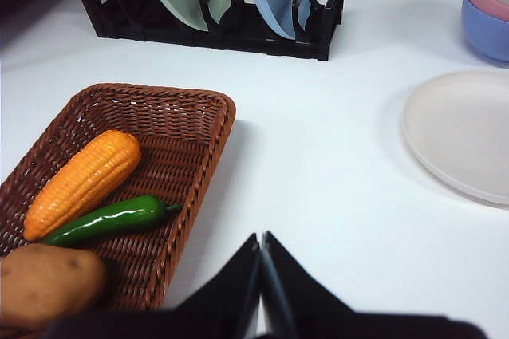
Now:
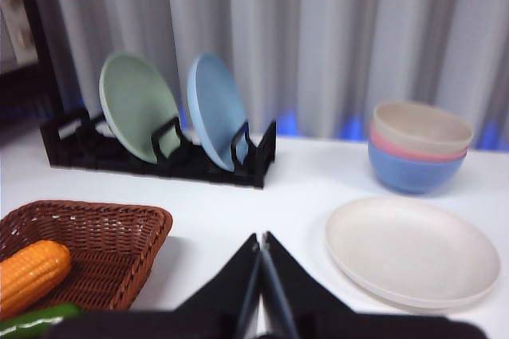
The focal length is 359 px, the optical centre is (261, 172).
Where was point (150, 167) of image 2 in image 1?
[201, 36]
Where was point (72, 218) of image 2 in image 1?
[133, 102]
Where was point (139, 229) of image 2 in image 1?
[201, 115]
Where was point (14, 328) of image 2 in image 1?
[100, 218]
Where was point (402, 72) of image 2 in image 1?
out of view
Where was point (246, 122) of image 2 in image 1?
out of view
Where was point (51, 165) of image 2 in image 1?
[98, 36]
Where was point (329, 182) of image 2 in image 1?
[407, 49]
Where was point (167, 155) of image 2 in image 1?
[217, 21]
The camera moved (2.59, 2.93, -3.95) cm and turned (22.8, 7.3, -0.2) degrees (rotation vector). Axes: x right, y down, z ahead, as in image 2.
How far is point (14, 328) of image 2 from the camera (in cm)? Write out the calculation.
In image 1: (100, 218)
Lens distortion: small
With the camera's turn undone = (100, 218) rotated by (-22.8, -7.3, 0.2) degrees = (10, 390)
Parallax in y = 390 - 328 = 62 px
Pixels from centre = 390 - 172 = 218 px
Depth = (focal length × move down - pixels from centre × move ahead) / parallax = (359 × 2.93 - 218 × (-3.95)) / 62 = (1051.87 - (-861.1)) / 62 = 1912.97 / 62 = 30.9 cm
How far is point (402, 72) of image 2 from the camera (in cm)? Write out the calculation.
In image 1: out of view, so can't triangulate
Depth by eye ≈ 70.3 cm
